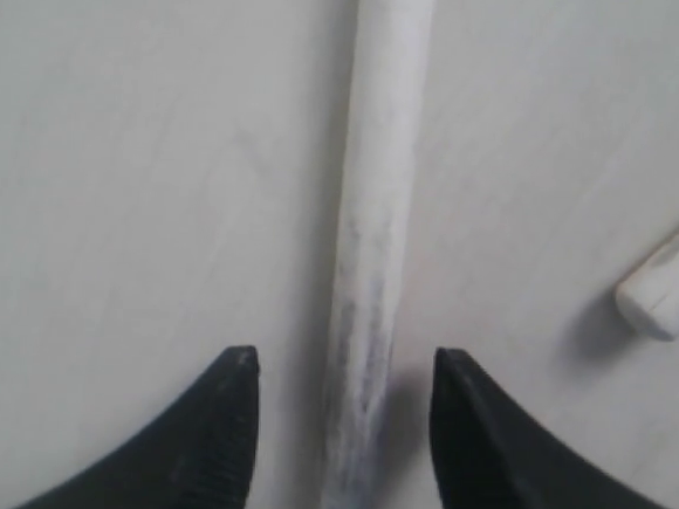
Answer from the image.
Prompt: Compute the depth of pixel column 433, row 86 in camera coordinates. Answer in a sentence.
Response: The distance between the camera and pixel column 433, row 86 comes out to 4.7 inches.

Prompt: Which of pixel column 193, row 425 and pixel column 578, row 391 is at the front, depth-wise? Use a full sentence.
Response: For pixel column 193, row 425 versus pixel column 578, row 391, closer to the camera is pixel column 193, row 425.

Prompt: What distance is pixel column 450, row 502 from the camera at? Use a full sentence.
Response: From the viewpoint of this photo, pixel column 450, row 502 is 4.1 inches away.

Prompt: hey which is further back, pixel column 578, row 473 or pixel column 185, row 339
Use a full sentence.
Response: Of the pair pixel column 578, row 473 and pixel column 185, row 339, the one farther out is pixel column 185, row 339.

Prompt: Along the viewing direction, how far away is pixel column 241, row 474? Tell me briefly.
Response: The camera depth at pixel column 241, row 474 is 4.1 inches.

